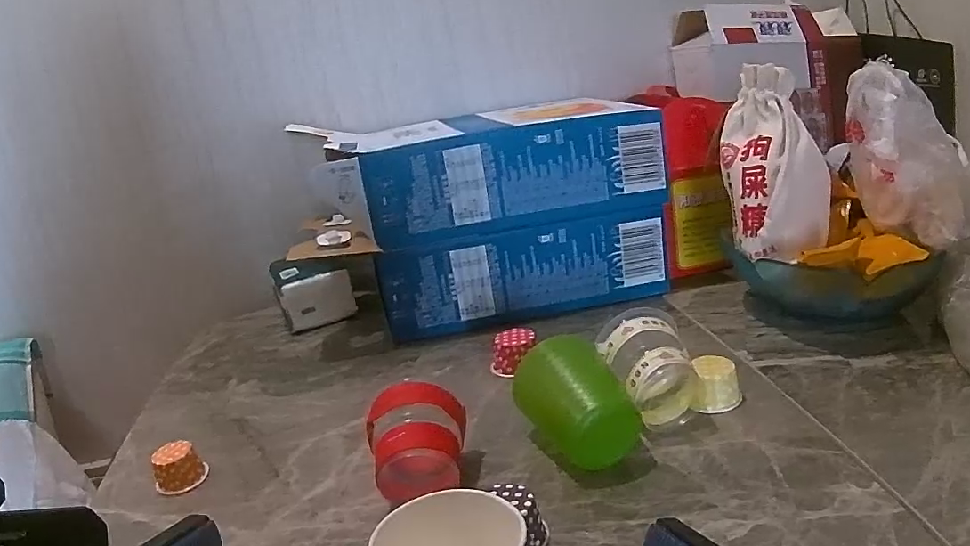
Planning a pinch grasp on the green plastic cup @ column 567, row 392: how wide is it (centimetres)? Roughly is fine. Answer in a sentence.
It measures about 6 cm.
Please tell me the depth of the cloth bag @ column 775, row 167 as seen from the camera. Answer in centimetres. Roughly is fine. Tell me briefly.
53 cm or so.
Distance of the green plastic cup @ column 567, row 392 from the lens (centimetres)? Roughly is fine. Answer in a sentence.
It's 44 cm away.
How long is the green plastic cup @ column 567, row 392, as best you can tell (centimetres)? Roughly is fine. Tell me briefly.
Around 10 cm long.
